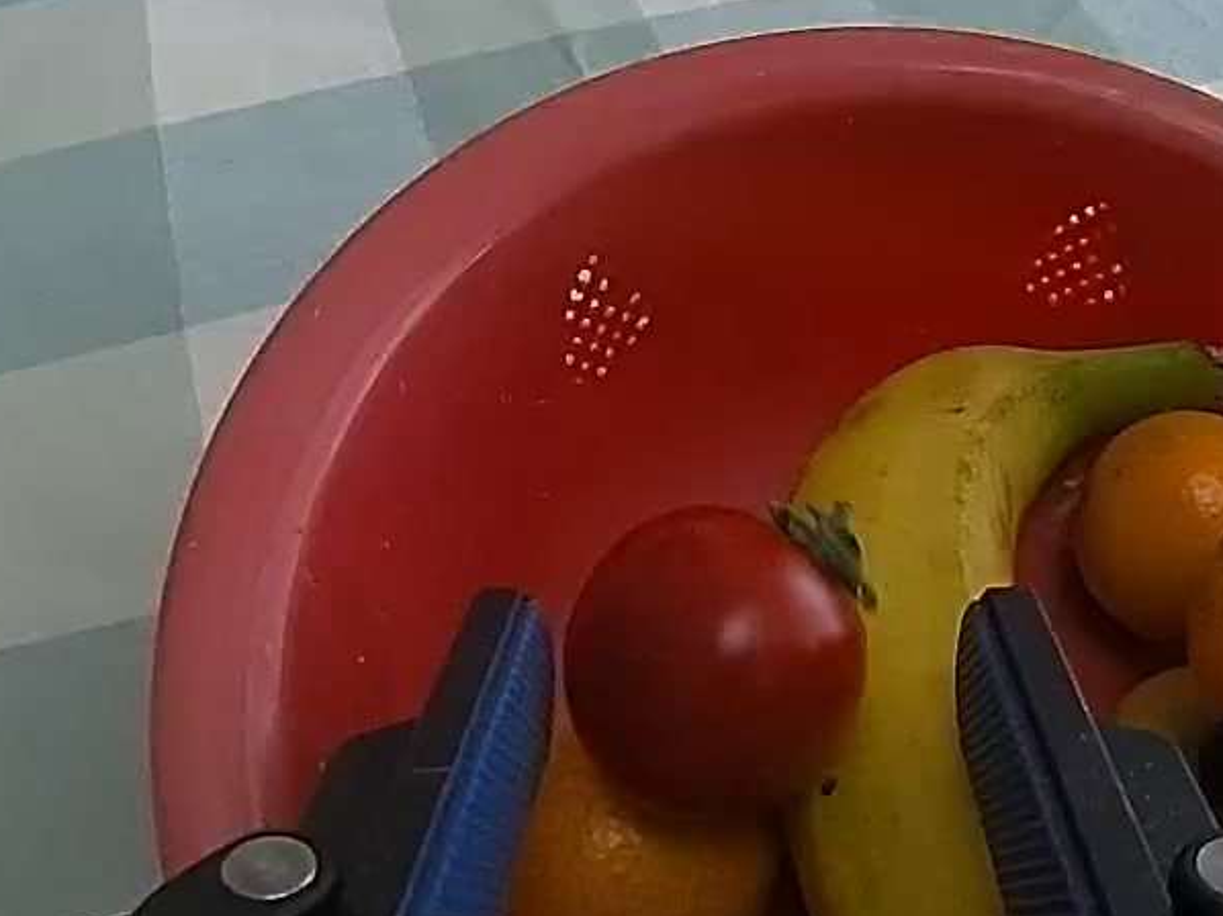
> If this photo were printed on clear film and viewed from the back, would the tomato located at (x=714, y=653) be on the left or right of the banana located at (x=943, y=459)?
right
> If you stuck a marker halfway between the tomato located at (x=714, y=653) and the banana, which side of the marker would the tomato located at (x=714, y=653) be on, left or right?
left
> Considering only the banana and the tomato located at (x=714, y=653), is the tomato located at (x=714, y=653) in the foreground or the background?
the foreground
> Moving the tomato located at (x=714, y=653) and the banana only sideways so that one eclipses the other as seen from the camera, which does the eclipsing, the tomato located at (x=714, y=653) or the banana?
the tomato
